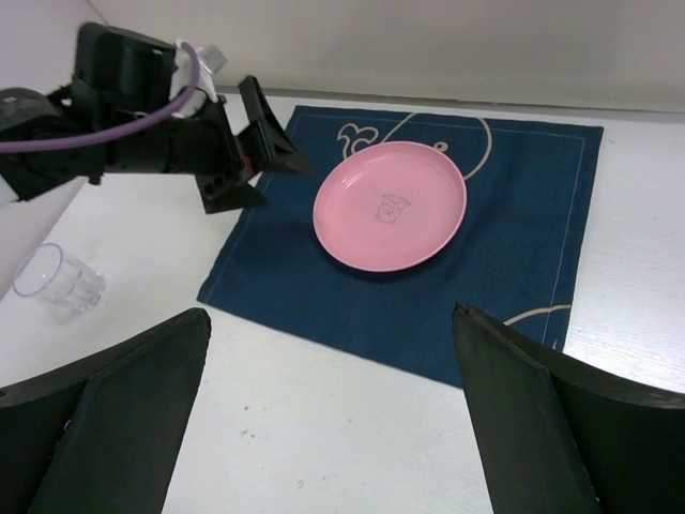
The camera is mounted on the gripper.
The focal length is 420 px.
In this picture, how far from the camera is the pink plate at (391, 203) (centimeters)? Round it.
In this image, the depth of the pink plate at (391, 203) is roughly 57 centimeters.
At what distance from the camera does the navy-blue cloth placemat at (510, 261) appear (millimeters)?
The navy-blue cloth placemat at (510, 261) is at a depth of 485 millimeters.
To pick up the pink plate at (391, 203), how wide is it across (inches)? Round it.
The pink plate at (391, 203) measures 8 inches across.
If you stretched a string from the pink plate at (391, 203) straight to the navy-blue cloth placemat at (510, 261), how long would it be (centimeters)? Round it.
The actual distance between the pink plate at (391, 203) and the navy-blue cloth placemat at (510, 261) is close to 17 centimeters.
